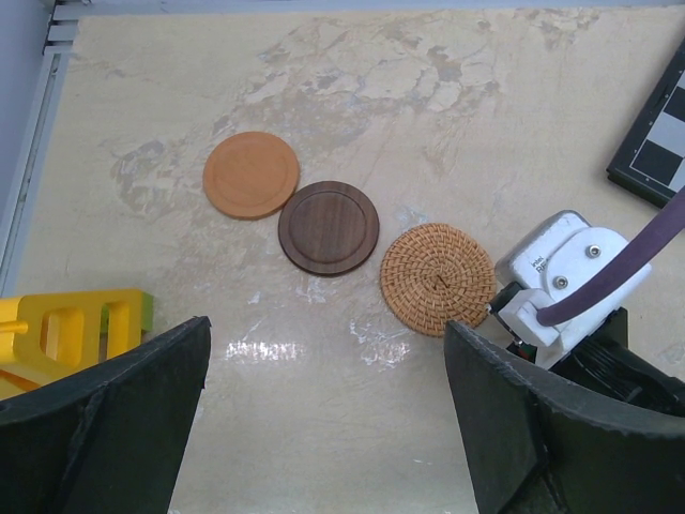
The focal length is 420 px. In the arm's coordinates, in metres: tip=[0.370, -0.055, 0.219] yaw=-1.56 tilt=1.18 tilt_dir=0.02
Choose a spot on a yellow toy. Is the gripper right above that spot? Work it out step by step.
Yellow toy: at (50, 342)
Where the gripper would land: (345, 373)
Error right in the image ≈ -0.175 m
Error up in the image ≈ 0.012 m
Image right, in the arm's axes = (cos(yaw), sin(yaw)) = (cos(-1.56), sin(-1.56)) = (0.011, -1.000)
Image up, in the arm's axes = (-sin(yaw), cos(yaw)) = (1.000, 0.011)
Move = error right × image right + error up × image up = -0.175 × (0.011, -1.000) + 0.012 × (1.000, 0.011) = (0.010, 0.175) m
Target = tip + move = (0.370, -0.055) + (0.010, 0.175) = (0.380, 0.120) m
Length of the move = √(0.010² + 0.175²) = 0.175 m
Lined up (within 0.02 m)? 0.175 ≥ 0.02, so no
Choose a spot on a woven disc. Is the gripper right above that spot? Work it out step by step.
Woven disc: at (436, 272)
Where the gripper would land: (345, 373)
Error right in the image ≈ 0.078 m
Error up in the image ≈ 0.082 m
Image right, in the arm's axes = (cos(yaw), sin(yaw)) = (cos(-1.56), sin(-1.56)) = (0.011, -1.000)
Image up, in the arm's axes = (-sin(yaw), cos(yaw)) = (1.000, 0.011)
Move = error right × image right + error up × image up = 0.078 × (0.011, -1.000) + 0.082 × (1.000, 0.011) = (0.083, -0.077) m
Target = tip + move = (0.370, -0.055) + (0.083, -0.077) = (0.453, -0.132) m
Length of the move = √(0.083² + (-0.077)²) = 0.113 m
Lined up (within 0.02 m)? 0.113 ≥ 0.02, so no
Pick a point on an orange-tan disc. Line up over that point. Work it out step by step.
Orange-tan disc: at (250, 177)
Where the gripper would land: (345, 373)
Error right in the image ≈ -0.086 m
Error up in the image ≈ 0.176 m
Image right, in the arm's axes = (cos(yaw), sin(yaw)) = (cos(-1.56), sin(-1.56)) = (0.011, -1.000)
Image up, in the arm's axes = (-sin(yaw), cos(yaw)) = (1.000, 0.011)
Move = error right × image right + error up × image up = -0.086 × (0.011, -1.000) + 0.176 × (1.000, 0.011) = (0.175, 0.088) m
Target = tip + move = (0.370, -0.055) + (0.175, 0.088) = (0.545, 0.033) m
Length of the move = √(0.175² + 0.088²) = 0.196 m
Lined up to begin with (within 0.02 m)? 0.196 ≥ 0.02, so no
